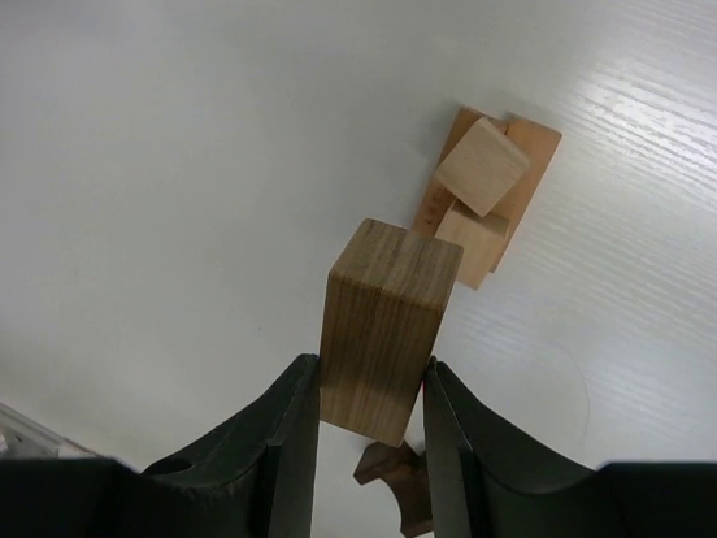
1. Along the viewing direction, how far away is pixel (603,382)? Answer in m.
Looks like 0.278m.
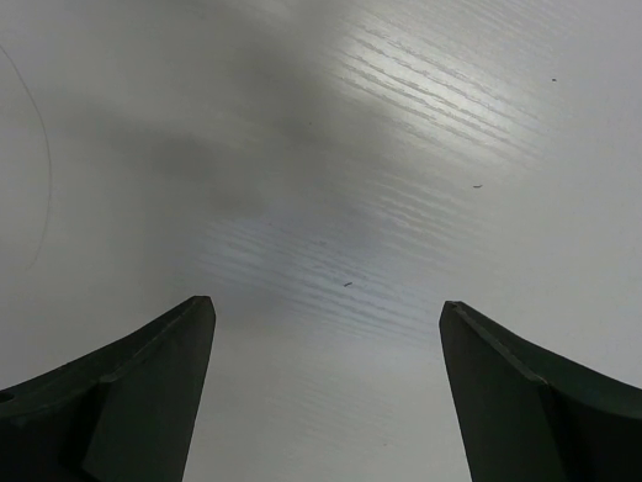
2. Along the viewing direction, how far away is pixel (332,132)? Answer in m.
Looks like 0.185m.
